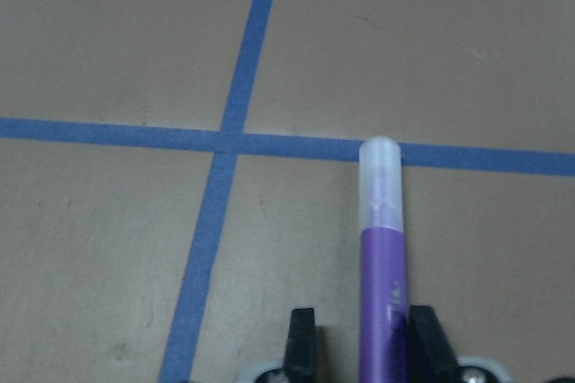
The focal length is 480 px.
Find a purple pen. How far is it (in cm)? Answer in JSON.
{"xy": [384, 375], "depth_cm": 13.6}
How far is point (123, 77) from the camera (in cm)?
21.7
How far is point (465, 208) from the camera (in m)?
0.176
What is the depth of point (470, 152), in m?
0.187
